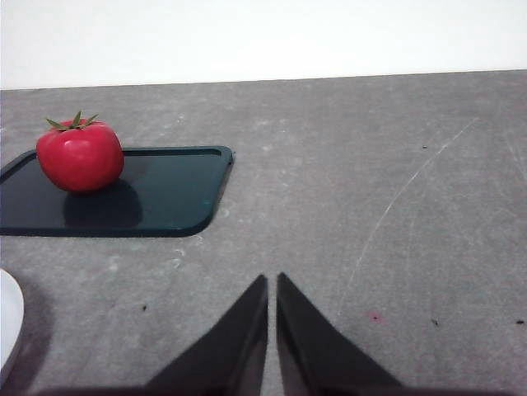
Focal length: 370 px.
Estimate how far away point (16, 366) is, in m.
0.230
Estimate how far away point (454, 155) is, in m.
0.418
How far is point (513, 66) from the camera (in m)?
0.660
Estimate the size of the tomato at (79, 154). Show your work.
Actual size: about 7.5 cm
Edge pixels: (72, 120), (88, 190)
Size in pixels = sqrt((88 - 72)^2 + (190 - 120)^2) = 72 px
